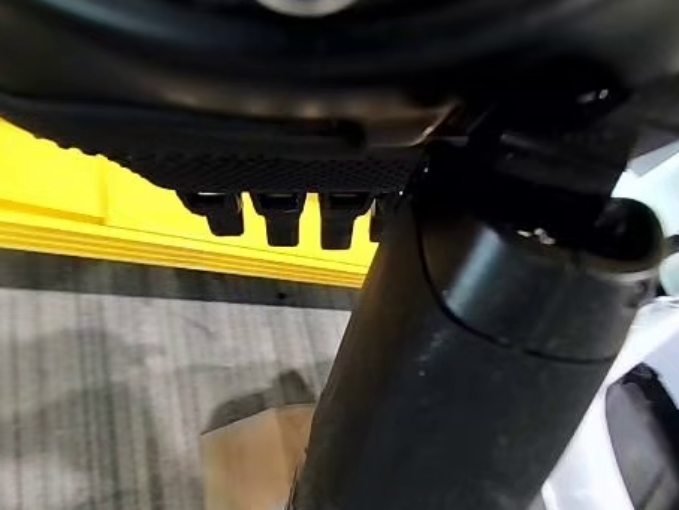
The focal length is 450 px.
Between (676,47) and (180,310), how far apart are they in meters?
0.626

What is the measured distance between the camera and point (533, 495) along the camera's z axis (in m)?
0.089

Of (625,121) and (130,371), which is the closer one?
(625,121)

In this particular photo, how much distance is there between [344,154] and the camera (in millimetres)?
76

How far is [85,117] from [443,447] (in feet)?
0.281

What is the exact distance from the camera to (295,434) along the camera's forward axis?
1.489 feet

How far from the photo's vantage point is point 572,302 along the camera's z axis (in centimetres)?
7.5

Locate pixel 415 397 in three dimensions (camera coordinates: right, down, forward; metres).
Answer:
(0.015, 0.028, 0.088)

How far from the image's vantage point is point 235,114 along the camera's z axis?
6.1 centimetres

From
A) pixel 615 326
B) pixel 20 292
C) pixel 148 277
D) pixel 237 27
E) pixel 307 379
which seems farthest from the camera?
pixel 307 379

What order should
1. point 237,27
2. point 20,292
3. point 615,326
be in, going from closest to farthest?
point 237,27
point 615,326
point 20,292

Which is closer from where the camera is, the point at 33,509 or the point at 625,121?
the point at 625,121

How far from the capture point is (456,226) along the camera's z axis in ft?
0.247

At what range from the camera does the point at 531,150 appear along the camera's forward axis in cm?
7.1

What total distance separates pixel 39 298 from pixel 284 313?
13.40 inches

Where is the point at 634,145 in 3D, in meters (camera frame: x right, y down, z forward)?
(0.043, -0.016, 0.069)

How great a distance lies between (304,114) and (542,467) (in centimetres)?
8.0

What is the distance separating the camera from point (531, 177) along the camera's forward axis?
7.5 cm

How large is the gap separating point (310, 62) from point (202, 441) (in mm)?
597

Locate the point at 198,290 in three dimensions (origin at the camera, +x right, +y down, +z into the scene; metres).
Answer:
(-0.205, 0.052, 0.647)

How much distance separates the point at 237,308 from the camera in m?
0.674

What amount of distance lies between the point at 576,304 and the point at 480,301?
0.048ft

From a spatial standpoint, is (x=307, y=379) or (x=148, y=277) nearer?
(x=148, y=277)
